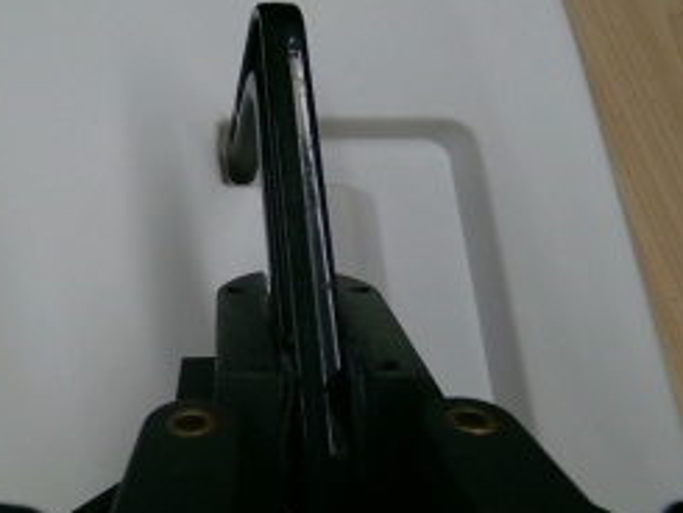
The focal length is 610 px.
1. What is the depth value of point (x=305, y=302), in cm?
Looks like 8.5 centimeters.
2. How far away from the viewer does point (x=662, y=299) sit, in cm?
32.5 centimeters or so.
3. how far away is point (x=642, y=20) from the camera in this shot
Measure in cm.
Around 38.9 centimeters.
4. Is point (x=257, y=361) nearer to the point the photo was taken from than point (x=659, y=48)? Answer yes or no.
yes
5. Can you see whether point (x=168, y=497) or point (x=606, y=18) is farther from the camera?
Point (x=606, y=18) is the farther one.
